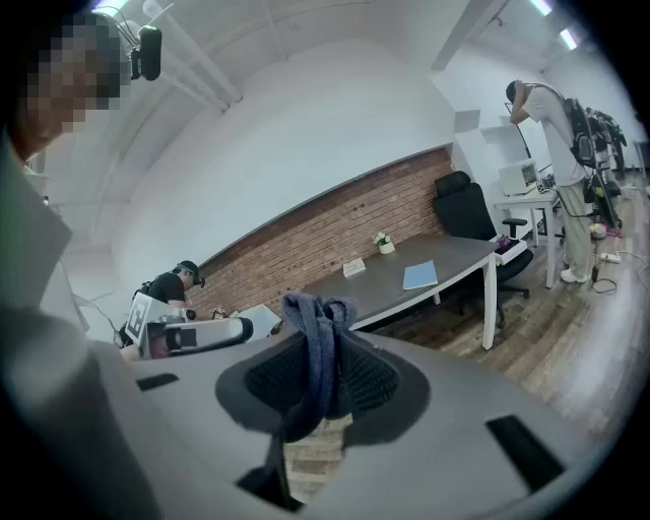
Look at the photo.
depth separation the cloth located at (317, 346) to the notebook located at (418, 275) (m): 0.55
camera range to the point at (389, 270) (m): 0.88
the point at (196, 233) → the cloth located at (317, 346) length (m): 1.81
